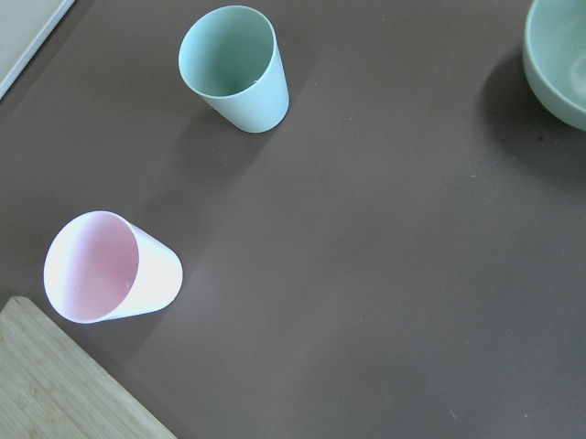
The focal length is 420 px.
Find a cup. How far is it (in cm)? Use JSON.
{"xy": [231, 64], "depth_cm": 36.7}
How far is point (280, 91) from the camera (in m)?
0.339
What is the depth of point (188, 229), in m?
0.372
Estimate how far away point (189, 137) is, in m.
0.395
